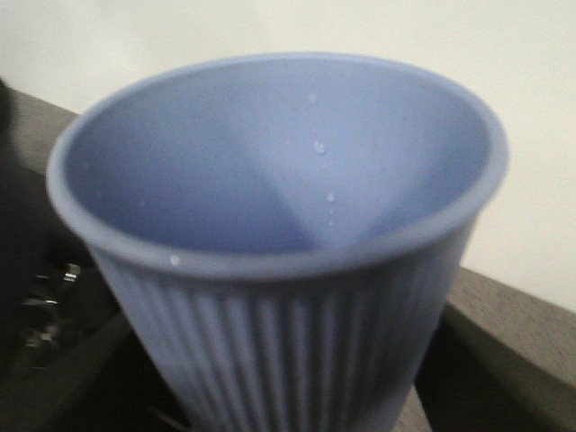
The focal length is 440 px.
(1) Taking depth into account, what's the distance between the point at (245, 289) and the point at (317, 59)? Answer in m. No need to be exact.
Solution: 0.08 meters
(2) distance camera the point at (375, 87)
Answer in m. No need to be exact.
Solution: 0.11 meters
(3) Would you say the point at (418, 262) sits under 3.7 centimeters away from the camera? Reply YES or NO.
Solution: NO
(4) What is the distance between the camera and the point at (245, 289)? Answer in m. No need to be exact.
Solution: 0.06 meters
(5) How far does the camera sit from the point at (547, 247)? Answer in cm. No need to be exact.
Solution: 34 centimeters
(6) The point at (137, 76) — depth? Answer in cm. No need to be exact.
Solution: 43 centimeters
